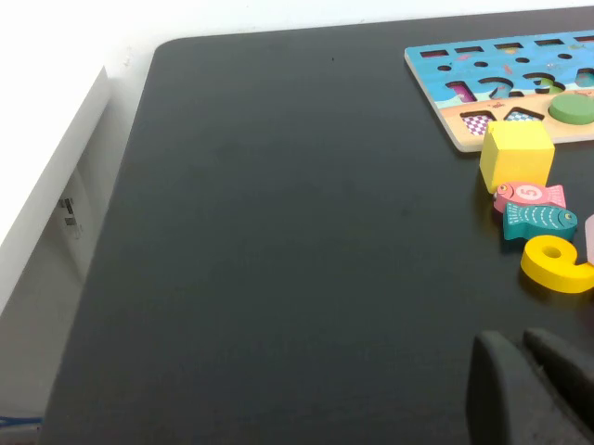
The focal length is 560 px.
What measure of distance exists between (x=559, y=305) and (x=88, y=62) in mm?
546

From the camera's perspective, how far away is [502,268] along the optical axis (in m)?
0.326

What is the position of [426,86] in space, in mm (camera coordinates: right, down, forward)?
(112, -124, 500)

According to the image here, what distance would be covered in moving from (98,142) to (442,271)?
0.523 meters

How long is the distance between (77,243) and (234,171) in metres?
0.381

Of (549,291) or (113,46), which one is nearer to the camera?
(549,291)

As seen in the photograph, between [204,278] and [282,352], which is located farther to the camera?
[204,278]

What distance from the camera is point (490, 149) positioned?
382 mm

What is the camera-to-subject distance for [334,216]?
0.369m

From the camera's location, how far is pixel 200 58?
58.0cm

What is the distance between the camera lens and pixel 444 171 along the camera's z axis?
0.403 metres

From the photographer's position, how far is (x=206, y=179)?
41.0cm

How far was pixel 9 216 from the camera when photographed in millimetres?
416

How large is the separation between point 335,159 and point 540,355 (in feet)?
1.082

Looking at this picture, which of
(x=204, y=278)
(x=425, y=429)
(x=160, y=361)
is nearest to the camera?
(x=425, y=429)

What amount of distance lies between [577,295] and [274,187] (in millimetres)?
201

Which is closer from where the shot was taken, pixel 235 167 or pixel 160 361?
pixel 160 361

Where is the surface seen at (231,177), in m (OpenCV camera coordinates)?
(-0.049, -0.037, 0.410)

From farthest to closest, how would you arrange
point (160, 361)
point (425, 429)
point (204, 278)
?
point (204, 278) > point (160, 361) > point (425, 429)

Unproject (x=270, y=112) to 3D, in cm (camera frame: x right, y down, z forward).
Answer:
(-2.5, -9.9, 48.4)

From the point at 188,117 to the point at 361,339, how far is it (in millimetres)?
277

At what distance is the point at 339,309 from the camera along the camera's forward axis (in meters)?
0.307

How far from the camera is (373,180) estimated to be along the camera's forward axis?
1.309 feet
